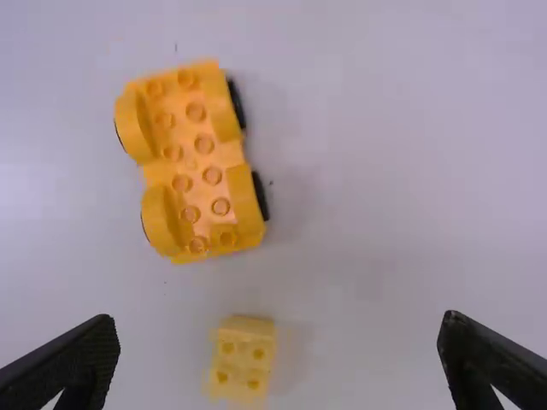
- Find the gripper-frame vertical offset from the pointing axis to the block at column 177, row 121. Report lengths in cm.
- The gripper should go 4.0 centimetres up.
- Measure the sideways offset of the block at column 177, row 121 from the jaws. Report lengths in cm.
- Estimate: 4.8 centimetres to the left.
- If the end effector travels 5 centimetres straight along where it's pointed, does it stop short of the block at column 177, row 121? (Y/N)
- Y
